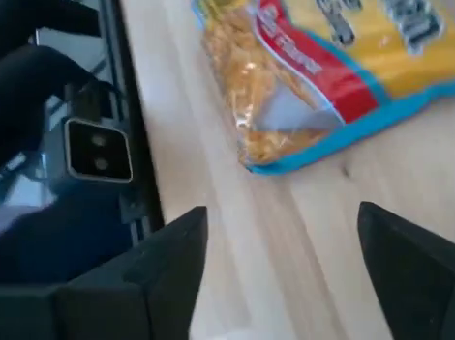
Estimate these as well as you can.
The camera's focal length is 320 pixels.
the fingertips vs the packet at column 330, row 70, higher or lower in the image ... lower
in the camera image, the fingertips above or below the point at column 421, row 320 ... above
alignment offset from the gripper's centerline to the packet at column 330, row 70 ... 2 centimeters to the right; 5 centimeters up
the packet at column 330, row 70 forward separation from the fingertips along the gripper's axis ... 4 centimeters
